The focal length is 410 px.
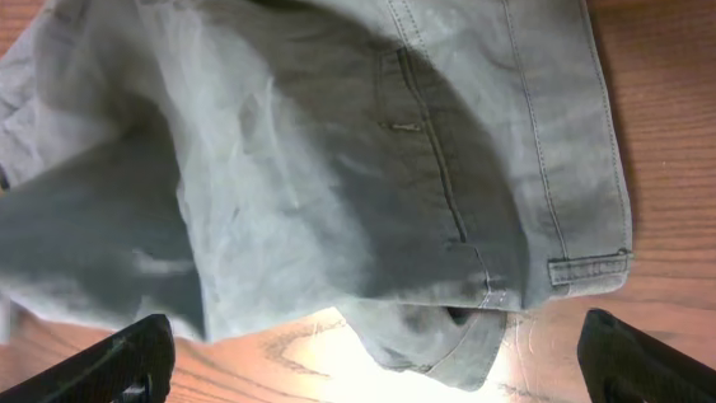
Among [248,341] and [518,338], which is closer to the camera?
[518,338]

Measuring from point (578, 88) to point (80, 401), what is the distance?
0.769 ft

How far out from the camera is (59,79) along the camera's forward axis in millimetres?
311

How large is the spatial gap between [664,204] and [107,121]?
0.380 m

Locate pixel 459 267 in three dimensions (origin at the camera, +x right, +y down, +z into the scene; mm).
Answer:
(50, 32, 202)

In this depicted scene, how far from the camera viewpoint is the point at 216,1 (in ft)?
0.800

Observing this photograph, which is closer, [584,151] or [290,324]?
[584,151]

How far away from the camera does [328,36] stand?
9.92 inches

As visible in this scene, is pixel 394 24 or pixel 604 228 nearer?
pixel 604 228

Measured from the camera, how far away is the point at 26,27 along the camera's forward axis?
0.389 meters

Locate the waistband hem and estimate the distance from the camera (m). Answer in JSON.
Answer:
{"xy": [478, 337], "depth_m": 0.237}

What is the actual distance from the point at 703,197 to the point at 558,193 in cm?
7.3

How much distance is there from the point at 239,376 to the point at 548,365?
23.6cm

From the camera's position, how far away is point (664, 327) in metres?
0.222

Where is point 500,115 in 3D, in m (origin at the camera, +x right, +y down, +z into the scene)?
(0.080, -0.048, 0.227)

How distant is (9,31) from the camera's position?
0.398 m

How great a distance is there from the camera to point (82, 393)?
69 millimetres

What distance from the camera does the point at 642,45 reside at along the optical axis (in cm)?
21.1
